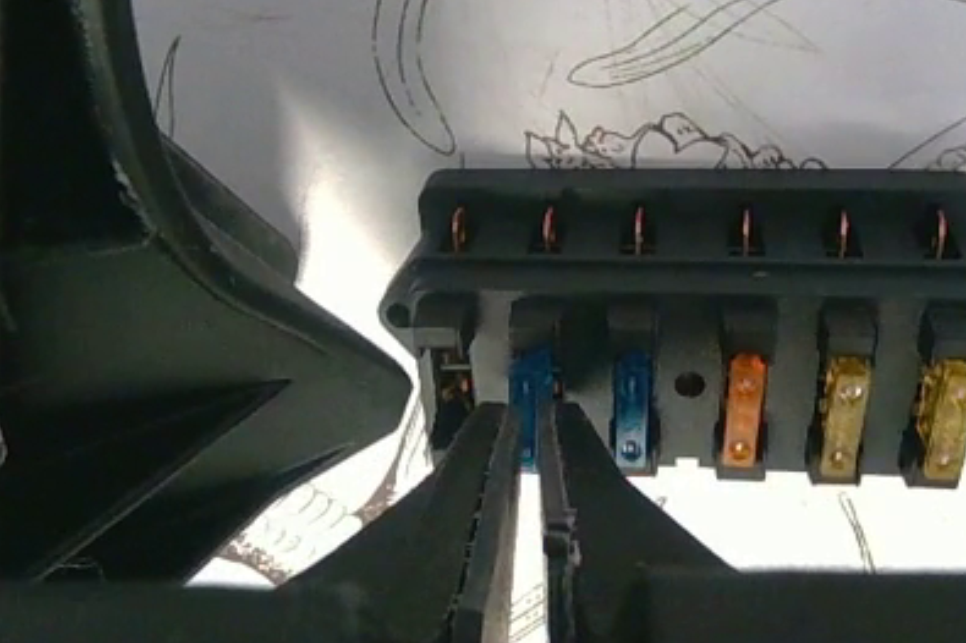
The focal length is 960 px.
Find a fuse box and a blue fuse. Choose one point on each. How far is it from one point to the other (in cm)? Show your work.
Fuse box: pixel (754, 323), depth ≈ 14.5 cm
Blue fuse: pixel (634, 367), depth ≈ 14.9 cm
Gap in the image plane ≈ 1.9 cm
Depth gap = 14.9 − 14.5 = 0.4 cm
Straight-line distance = √(gap in the image plane² + depth gap²) = √(1.9² + 0.4²) = 1.9 cm
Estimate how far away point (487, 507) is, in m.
0.105
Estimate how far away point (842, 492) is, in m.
0.197
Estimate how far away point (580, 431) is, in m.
0.126
